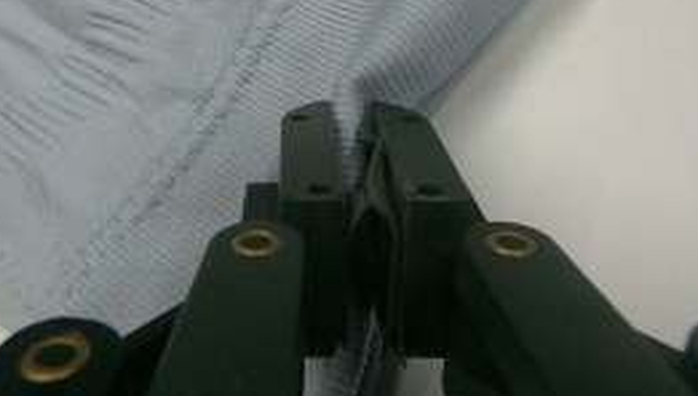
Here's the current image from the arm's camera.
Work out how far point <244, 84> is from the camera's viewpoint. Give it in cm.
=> 13.9
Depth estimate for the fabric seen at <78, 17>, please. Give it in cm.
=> 15.9
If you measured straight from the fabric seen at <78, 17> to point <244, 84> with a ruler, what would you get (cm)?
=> 6.1
